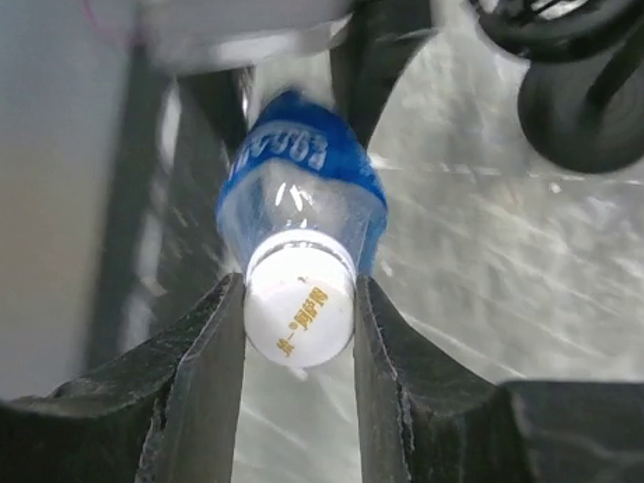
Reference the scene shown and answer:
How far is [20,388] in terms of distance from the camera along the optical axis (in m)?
0.457

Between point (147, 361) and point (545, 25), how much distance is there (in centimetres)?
26.0

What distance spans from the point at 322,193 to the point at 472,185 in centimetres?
28.9

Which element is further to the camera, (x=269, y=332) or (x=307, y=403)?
(x=307, y=403)

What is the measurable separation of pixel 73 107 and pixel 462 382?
19.30 inches

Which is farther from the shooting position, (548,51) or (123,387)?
(548,51)

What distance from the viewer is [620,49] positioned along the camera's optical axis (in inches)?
12.87

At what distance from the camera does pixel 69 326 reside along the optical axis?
45.8cm

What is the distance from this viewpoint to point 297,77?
461 millimetres

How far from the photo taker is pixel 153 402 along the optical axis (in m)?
0.073

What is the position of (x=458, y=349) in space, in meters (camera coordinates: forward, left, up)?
(0.419, -0.103, -0.081)

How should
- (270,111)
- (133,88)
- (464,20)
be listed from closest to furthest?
1. (270,111)
2. (464,20)
3. (133,88)

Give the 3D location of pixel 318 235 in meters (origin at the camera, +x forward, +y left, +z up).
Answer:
(0.151, 0.001, 0.002)

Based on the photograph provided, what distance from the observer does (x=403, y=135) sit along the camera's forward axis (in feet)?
1.457

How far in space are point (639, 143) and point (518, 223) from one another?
106 mm

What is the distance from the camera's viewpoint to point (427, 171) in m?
0.438

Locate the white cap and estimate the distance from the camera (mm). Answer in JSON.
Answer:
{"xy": [300, 317], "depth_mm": 142}

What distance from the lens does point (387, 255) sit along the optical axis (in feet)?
1.425
